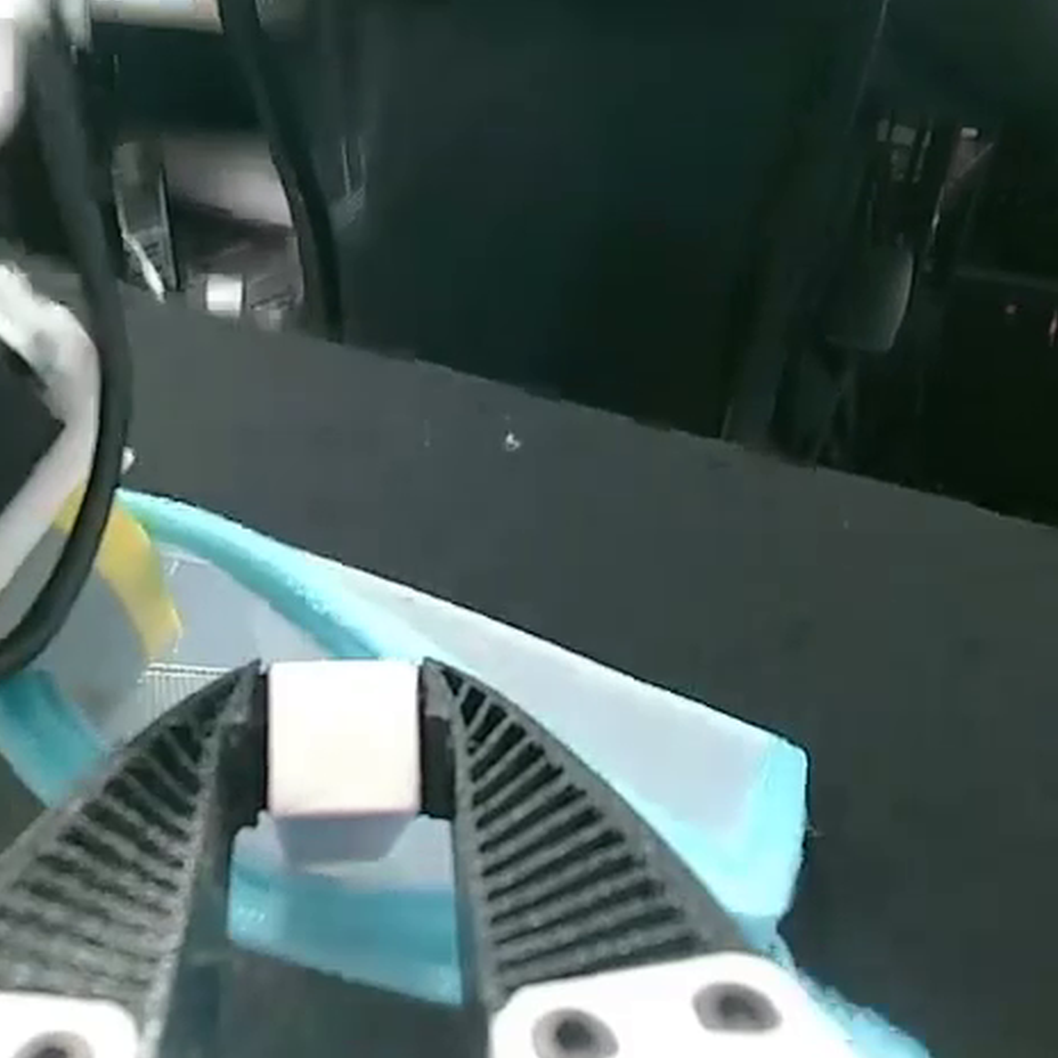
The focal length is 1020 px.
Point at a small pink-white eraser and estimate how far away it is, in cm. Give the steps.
Pixel: (343, 760)
Endpoints: (267, 763), (418, 763)
Size in pixels = 418 - 267 = 151 px
Physical size ≈ 1.7 cm
Distance = focal length · physical size / size in pixels = 1020 · 1.7 / 151 = 11.5 cm
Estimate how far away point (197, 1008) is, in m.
0.087
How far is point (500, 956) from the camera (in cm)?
8.2
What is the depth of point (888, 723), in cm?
31.0
